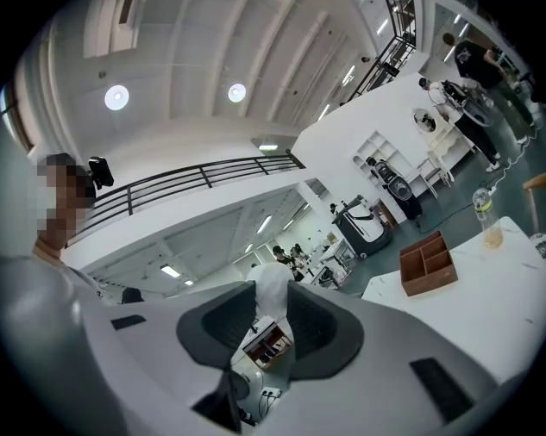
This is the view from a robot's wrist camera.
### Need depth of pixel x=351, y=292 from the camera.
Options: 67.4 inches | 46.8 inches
67.4 inches

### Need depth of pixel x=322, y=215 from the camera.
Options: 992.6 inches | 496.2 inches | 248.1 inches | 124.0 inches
124.0 inches

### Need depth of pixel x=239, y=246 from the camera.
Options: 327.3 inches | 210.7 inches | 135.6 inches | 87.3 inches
210.7 inches

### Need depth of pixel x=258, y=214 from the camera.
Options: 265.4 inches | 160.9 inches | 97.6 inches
160.9 inches

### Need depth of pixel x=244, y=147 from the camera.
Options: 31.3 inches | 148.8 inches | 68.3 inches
148.8 inches

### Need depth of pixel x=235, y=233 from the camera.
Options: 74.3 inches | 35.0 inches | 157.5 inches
157.5 inches

